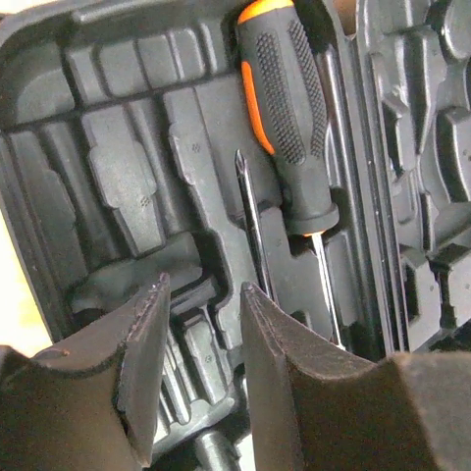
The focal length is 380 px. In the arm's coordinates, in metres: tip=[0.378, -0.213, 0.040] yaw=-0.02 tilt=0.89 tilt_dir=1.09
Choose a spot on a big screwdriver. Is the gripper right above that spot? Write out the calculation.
Big screwdriver: at (281, 78)
Going straight down, the gripper lands at: (196, 283)
Gap right in the image ≈ 0.026 m
Gap up in the image ≈ 0.081 m
Image right, in the arm's axes = (cos(yaw), sin(yaw)) = (cos(-0.02), sin(-0.02)) = (1.000, -0.020)
Image up, in the arm's axes = (-sin(yaw), cos(yaw)) = (0.020, 1.000)
Move = gap right · image right + gap up · image up = 0.026 · (1.000, -0.020) + 0.081 · (0.020, 1.000) = (0.028, 0.080) m
Target = tip + move = (0.378, -0.213) + (0.028, 0.080) = (0.406, -0.133) m
Length of the move = √(0.028² + 0.080²) = 0.085 m
Lined up (within 0.02 m)? 0.085 ≥ 0.02, so no
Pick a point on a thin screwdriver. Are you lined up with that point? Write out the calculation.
Thin screwdriver: at (252, 218)
Going straight down, the gripper lands at: (196, 283)
Gap right in the image ≈ 0.022 m
Gap up in the image ≈ 0.026 m
Image right, in the arm's axes = (cos(yaw), sin(yaw)) = (cos(-0.02), sin(-0.02)) = (1.000, -0.020)
Image up, in the arm's axes = (-sin(yaw), cos(yaw)) = (0.020, 1.000)
Move = gap right · image right + gap up · image up = 0.022 · (1.000, -0.020) + 0.026 · (0.020, 1.000) = (0.023, 0.026) m
Target = tip + move = (0.378, -0.213) + (0.023, 0.026) = (0.401, -0.187) m
Length of the move = √(0.023² + 0.026²) = 0.035 m
Lined up (within 0.02 m)? 0.035 ≥ 0.02, so no
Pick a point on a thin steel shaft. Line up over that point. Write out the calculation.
Thin steel shaft: at (318, 242)
Going straight down, the gripper lands at: (196, 283)
Gap right in the image ≈ 0.062 m
Gap up in the image ≈ 0.014 m
Image right, in the arm's axes = (cos(yaw), sin(yaw)) = (cos(-0.02), sin(-0.02)) = (1.000, -0.020)
Image up, in the arm's axes = (-sin(yaw), cos(yaw)) = (0.020, 1.000)
Move = gap right · image right + gap up · image up = 0.062 · (1.000, -0.020) + 0.014 · (0.020, 1.000) = (0.062, 0.013) m
Target = tip + move = (0.378, -0.213) + (0.062, 0.013) = (0.440, -0.200) m
Length of the move = √(0.062² + 0.013²) = 0.063 m
Already lined up (within 0.02 m)? 0.063 ≥ 0.02, so no
